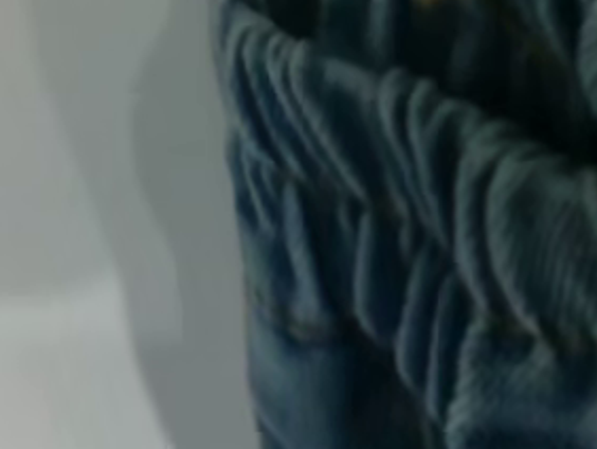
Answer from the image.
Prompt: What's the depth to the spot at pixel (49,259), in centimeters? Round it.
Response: 21

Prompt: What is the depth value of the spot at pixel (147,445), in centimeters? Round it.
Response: 23

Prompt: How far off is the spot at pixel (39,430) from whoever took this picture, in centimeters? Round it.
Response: 22

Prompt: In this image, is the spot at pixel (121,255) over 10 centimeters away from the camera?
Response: yes

